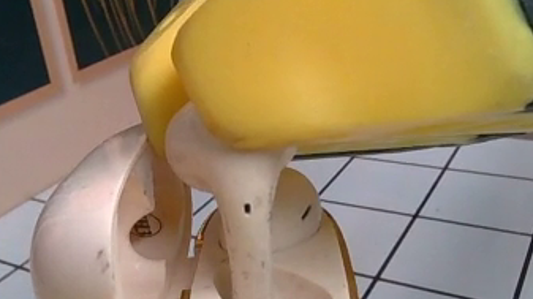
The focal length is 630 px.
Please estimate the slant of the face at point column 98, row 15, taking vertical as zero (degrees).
1 deg
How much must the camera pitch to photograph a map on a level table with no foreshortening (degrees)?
66 deg
